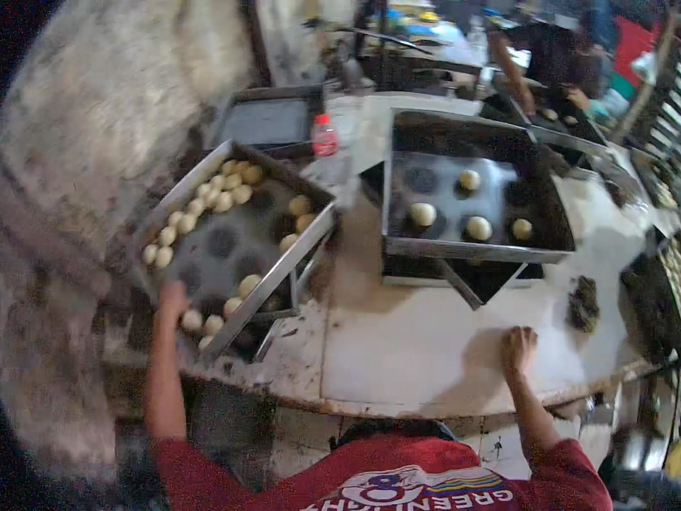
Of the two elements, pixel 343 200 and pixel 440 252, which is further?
pixel 343 200

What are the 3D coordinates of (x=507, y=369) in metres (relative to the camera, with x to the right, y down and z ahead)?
(0.351, 0.249, 0.440)

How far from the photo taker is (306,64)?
1657 millimetres

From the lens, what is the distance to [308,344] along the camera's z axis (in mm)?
572

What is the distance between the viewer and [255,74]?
3.383ft

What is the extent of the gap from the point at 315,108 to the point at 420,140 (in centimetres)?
45.5

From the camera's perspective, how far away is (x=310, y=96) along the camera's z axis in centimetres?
87.0

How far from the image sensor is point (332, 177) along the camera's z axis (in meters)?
0.76

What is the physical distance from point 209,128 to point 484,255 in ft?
3.32

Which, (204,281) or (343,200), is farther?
(343,200)

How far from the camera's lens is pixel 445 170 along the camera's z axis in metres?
0.55

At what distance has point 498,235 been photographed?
0.47 metres

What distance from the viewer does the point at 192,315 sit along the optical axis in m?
0.47

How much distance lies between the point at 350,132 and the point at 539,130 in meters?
0.63

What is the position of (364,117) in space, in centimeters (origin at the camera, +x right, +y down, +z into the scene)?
(7.6, -50.3, 86.0)

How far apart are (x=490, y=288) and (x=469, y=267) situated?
6.4 cm

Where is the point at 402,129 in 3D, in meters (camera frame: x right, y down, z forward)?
(0.145, -0.313, 0.583)

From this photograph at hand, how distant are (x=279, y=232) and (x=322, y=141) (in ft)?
0.94

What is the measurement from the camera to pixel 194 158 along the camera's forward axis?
0.82m

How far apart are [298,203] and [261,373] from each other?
1.286 ft
